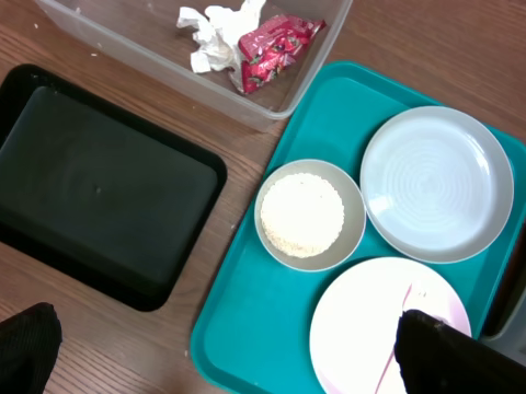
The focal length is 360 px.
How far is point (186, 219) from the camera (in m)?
0.419
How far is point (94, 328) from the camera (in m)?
0.407
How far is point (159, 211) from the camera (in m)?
0.419
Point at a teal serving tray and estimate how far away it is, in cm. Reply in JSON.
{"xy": [251, 356], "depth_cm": 40.9}
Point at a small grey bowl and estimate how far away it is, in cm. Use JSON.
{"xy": [319, 263], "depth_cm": 39.6}
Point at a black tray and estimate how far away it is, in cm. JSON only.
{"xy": [78, 182], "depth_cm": 41.9}
